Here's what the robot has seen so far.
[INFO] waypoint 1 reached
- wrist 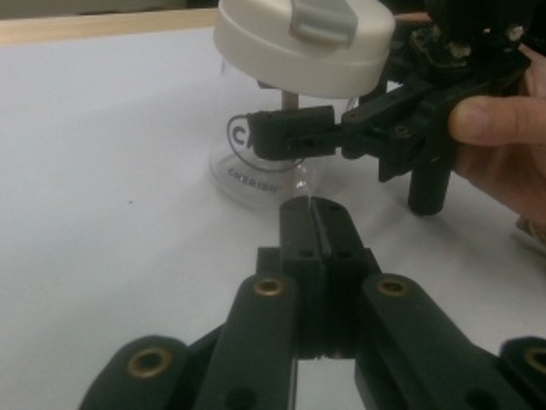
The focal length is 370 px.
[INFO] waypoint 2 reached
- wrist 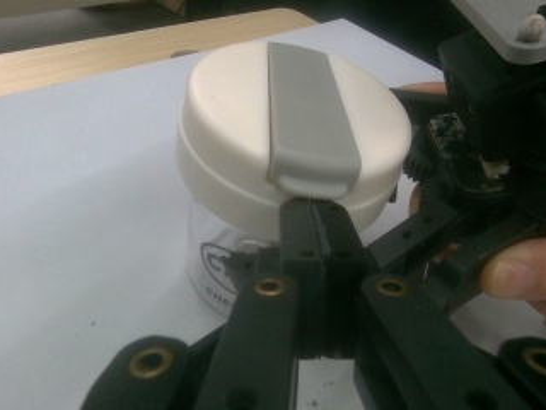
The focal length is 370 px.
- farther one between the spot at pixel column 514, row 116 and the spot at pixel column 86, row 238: The spot at pixel column 86, row 238.
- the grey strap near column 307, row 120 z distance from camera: 11.2 cm.
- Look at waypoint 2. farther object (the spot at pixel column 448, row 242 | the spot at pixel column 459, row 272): The spot at pixel column 448, row 242.
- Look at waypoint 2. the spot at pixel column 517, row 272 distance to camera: 11.0 cm.
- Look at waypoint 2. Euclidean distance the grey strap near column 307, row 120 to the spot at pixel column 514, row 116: 5.9 cm.
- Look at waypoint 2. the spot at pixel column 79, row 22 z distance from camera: 170.7 cm.
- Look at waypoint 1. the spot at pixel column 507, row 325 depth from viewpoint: 20.5 cm.
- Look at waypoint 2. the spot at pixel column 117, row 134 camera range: 26.6 cm.
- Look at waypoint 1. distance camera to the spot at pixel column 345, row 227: 9.4 cm.
